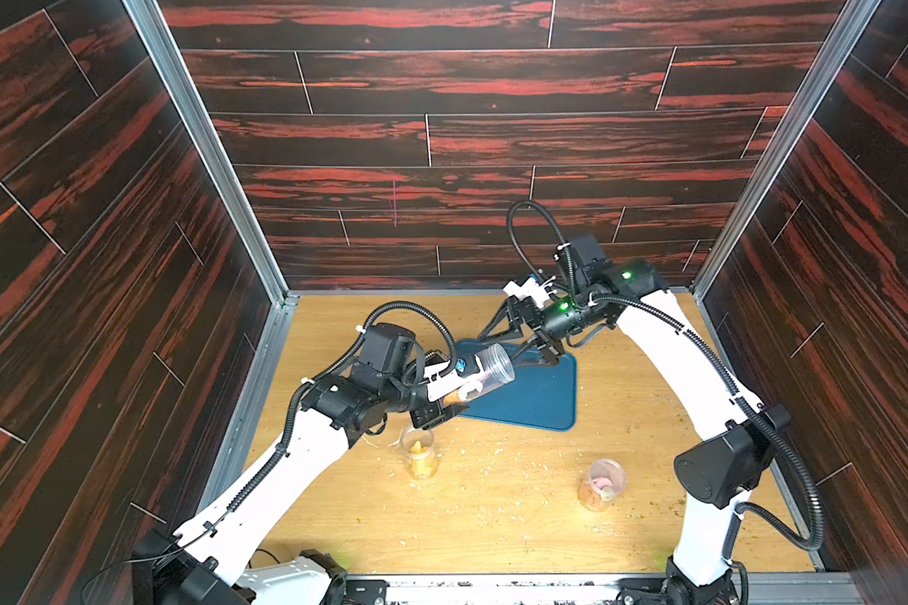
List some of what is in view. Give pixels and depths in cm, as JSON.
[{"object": "clear jar with pink cookie", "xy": [605, 484], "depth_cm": 83.7}]
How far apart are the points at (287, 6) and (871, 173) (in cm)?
101.4
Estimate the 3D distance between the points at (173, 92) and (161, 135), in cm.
9.0
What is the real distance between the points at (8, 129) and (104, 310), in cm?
25.2
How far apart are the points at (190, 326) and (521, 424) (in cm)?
71.0
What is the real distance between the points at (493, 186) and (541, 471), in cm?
62.9
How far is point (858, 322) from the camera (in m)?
0.743
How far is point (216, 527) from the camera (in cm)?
41.6
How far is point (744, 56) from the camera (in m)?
0.797
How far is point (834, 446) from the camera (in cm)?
79.5
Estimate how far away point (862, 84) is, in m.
0.749
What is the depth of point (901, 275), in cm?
67.0
